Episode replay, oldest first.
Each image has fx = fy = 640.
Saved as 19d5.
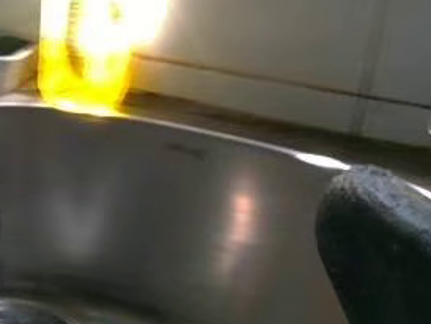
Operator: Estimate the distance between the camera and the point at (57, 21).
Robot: 19.6 inches.
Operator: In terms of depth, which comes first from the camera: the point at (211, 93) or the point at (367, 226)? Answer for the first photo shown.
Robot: The point at (367, 226).
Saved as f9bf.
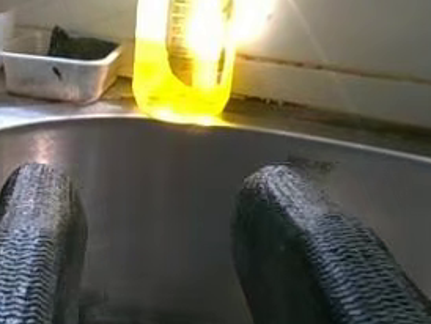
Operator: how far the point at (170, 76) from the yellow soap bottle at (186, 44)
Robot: 1.0 inches.
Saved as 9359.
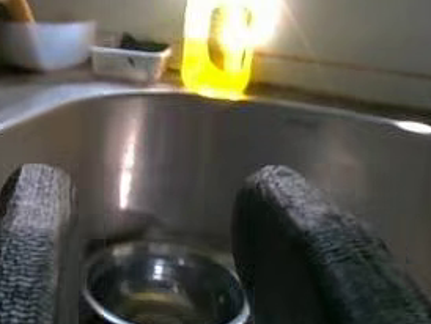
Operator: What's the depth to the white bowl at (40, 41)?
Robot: 26.0 inches.
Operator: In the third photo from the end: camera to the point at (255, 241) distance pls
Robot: 20.1 inches.
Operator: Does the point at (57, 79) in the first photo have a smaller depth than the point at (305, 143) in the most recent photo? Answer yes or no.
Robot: Yes.
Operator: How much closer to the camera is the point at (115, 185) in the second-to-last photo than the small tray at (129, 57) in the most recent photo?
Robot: 8.6 inches.
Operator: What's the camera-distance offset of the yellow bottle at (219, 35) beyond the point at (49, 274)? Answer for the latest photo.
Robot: 23.2 inches.
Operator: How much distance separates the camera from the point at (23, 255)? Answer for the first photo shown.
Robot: 21.1 inches.
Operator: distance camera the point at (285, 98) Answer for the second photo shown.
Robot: 19.9 inches.
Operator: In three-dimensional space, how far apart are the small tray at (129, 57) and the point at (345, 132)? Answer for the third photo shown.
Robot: 9.1 inches.
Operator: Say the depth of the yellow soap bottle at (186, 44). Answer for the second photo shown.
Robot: 17.1 inches.
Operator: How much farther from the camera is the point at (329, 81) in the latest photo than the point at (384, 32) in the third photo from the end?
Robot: 8.3 inches.
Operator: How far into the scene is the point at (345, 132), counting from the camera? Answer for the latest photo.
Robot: 26.1 inches.
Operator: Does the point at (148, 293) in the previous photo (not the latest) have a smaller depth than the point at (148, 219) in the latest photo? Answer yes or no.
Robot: Yes.
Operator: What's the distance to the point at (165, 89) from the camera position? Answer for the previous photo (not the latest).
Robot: 17.9 inches.
